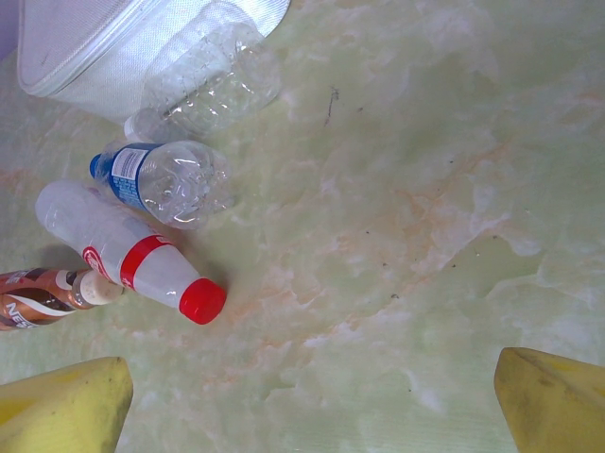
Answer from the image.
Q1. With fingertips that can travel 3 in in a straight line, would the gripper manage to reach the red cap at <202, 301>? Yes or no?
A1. No

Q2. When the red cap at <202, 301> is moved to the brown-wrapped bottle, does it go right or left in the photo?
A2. Left

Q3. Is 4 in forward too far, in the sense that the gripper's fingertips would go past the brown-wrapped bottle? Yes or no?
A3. No

